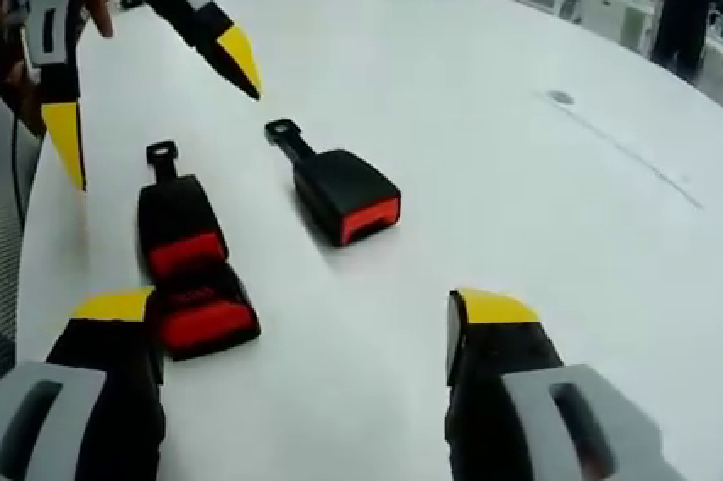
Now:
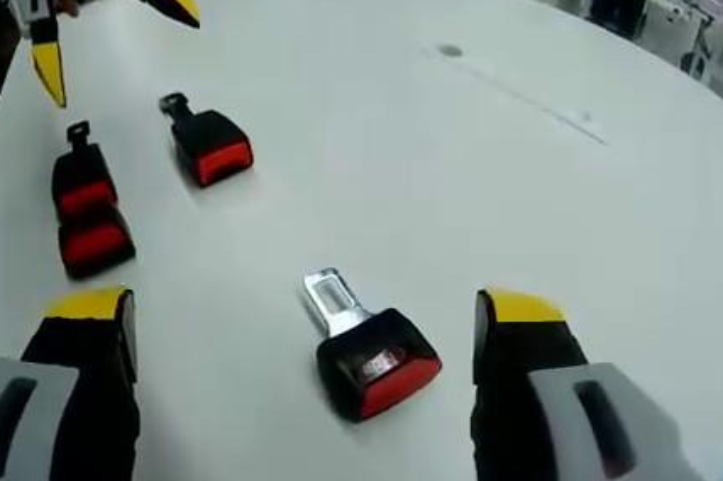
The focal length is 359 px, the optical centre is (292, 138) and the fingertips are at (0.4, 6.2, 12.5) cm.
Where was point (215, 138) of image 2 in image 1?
[362, 190]
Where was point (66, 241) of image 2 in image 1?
[164, 314]
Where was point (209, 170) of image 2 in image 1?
[352, 228]
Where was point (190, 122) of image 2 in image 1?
[317, 164]
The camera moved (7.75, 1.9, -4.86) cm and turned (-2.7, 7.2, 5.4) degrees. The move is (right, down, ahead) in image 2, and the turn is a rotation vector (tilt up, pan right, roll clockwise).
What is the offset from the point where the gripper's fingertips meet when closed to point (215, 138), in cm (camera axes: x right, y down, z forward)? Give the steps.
Match in image 1: (362, 190)
Lens distortion: small
Corrected for the turn = (362, 190) rotated by (2.7, -7.2, -5.4) degrees = (320, 168)
Parallax in x = 320 − 215 = 105 px
Pixels from centre = 320 − 292 = 28 px
Depth = (focal length × move right − pixels from centre × move ahead) ÷ parallax = (359 × 7.75 − 28 × (-4.86)) ÷ 105 = (2782.25 − (-136.08)) ÷ 105 = 2918.33 ÷ 105 = 27.8 cm
Right of the camera = (x − centre x) × depth ÷ focal length = (215 − 292) × 27.8 ÷ 359 = -6.0 cm
Down from the camera = (y − centre y) × depth ÷ focal length = (138 − 138) × 27.8 ÷ 359 = 0.0 cm
From the fingertips = (right, down, depth) − fingertips = (-6.0, 0.0, 27.8) − (0.4, 6.2, 12.5) = (-6.4, -6.2, 15.3) cm
If I closed now, would that point be between the fingertips? no
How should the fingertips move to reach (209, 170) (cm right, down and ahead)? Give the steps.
Match in image 1: (352, 228)
Lens distortion: small
Corrected for the turn = (352, 228) rotated by (2.7, -7.2, -5.4) degrees = (313, 205)
Parallax in x = 313 − 209 = 104 px
Pixels from centre = 313 − 292 = 21 px
Depth = (focal length × move right − pixels from centre × move ahead) ÷ parallax = (359 × 7.75 − 21 × (-4.86)) ÷ 104 = (2782.25 − (-102.06)) ÷ 104 = 2884.31 ÷ 104 = 27.7 cm
Right of the camera ≈ -6.6 cm
Down from the camera ≈ 2.5 cm
From the fingertips = (right, down, depth) − fingertips = (-6.6, 2.5, 27.7) − (0.4, 6.2, 12.5) = (-7.0, -3.7, 15.2) cm
If I closed now, would that point be between the fingertips? no
